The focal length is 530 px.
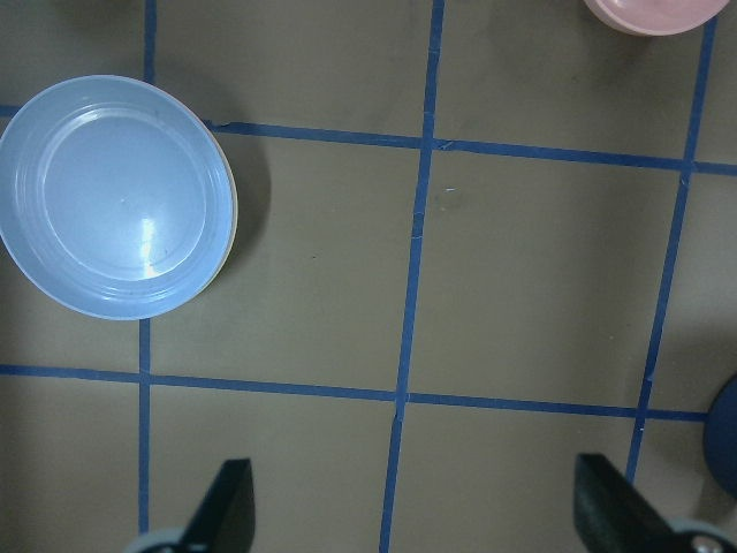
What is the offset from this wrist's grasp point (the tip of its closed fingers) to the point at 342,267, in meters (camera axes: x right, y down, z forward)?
(-0.041, -0.065, 0.334)

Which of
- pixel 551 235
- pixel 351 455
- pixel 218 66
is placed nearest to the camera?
pixel 218 66

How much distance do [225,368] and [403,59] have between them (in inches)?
12.87

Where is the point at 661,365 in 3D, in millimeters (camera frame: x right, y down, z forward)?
(279, 91, 518)

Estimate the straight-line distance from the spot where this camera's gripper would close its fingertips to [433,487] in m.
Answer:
0.41

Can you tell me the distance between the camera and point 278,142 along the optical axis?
47.3 centimetres

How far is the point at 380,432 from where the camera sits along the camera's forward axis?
0.53m

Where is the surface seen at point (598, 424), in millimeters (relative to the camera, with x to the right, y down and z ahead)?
(221, 151, 527)

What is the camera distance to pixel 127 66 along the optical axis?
45.9cm

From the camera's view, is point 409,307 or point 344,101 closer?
point 344,101

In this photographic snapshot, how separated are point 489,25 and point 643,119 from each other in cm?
16.1

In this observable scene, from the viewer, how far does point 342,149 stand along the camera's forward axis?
0.47 metres

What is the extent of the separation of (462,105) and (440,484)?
0.37 metres

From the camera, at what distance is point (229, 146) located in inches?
18.67

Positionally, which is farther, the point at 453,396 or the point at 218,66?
the point at 453,396

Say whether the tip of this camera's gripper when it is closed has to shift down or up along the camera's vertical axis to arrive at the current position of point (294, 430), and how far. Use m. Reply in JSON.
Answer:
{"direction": "down", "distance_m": 0.094}

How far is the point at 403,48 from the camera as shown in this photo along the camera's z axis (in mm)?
461

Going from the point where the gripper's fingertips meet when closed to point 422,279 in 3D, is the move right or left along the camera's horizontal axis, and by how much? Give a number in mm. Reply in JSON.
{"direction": "right", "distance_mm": 33}

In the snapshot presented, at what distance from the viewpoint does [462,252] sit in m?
0.49

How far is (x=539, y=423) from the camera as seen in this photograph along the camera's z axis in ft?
1.73

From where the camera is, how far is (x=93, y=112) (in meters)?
0.45

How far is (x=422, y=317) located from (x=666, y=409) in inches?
10.33

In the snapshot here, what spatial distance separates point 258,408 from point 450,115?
32.8cm

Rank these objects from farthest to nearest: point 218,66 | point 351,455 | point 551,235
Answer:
point 351,455
point 551,235
point 218,66

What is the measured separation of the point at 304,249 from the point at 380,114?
0.14 m

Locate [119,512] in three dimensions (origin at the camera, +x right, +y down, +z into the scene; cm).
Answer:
(-25.9, 24.2, 53.5)

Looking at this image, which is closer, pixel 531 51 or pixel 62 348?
pixel 531 51
